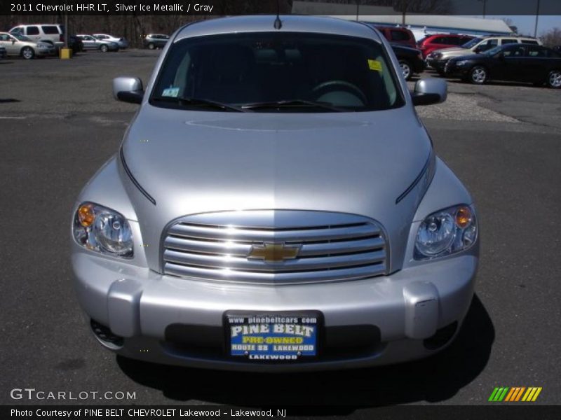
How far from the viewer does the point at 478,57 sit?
22.2 m

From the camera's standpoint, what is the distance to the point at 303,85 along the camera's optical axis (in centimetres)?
425

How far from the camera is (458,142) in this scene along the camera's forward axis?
402 inches

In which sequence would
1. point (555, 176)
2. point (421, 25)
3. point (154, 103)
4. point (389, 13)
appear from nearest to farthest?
1. point (154, 103)
2. point (555, 176)
3. point (421, 25)
4. point (389, 13)

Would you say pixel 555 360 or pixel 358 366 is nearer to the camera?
pixel 358 366

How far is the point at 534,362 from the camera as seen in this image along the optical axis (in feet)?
11.4

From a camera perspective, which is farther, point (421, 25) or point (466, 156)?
point (421, 25)

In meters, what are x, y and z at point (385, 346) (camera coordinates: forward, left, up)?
(2.84, -0.45, -0.59)

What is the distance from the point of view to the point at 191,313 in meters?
2.70

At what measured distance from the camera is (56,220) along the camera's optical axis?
19.2ft

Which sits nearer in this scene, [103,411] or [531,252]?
[103,411]

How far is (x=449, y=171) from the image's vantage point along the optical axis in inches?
143

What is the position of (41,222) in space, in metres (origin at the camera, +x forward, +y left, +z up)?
(5.77, 2.08, -0.11)

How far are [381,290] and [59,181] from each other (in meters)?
5.31

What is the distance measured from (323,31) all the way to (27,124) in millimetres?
7802

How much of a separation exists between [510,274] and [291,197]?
98.7 inches

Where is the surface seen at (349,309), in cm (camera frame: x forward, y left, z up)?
(270, -28, -40)

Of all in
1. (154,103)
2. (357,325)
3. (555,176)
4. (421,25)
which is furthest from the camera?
(421,25)

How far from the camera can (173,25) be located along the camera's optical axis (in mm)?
68562

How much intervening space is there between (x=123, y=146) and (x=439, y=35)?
29416 millimetres

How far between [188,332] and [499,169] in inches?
255

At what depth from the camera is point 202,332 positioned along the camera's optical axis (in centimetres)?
272

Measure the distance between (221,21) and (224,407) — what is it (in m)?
2.95
